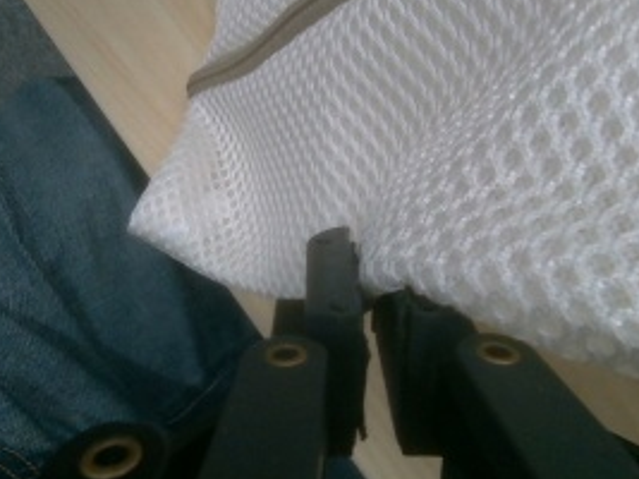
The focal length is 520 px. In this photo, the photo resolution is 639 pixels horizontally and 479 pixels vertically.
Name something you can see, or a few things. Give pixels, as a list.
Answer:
- mesh [587,128]

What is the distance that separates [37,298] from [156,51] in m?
0.118

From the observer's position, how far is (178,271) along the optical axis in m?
0.248

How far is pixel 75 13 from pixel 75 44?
0.015m

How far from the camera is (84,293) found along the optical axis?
23.3cm

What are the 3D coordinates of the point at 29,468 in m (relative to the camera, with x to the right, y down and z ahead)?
(-0.111, 0.087, 0.197)

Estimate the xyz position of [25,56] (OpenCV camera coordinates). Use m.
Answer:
(-0.513, -0.320, 0.894)

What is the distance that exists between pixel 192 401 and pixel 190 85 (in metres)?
0.154

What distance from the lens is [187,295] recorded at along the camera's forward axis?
25.0 cm

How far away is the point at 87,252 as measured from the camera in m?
0.233

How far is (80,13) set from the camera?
0.206 metres

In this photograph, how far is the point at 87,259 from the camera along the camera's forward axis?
233 mm

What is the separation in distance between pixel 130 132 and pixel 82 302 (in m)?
0.088

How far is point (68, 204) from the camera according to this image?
0.765 ft

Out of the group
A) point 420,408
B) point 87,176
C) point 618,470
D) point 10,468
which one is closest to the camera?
point 618,470

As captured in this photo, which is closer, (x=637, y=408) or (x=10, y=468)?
(x=637, y=408)

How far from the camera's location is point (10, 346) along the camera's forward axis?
0.708 feet
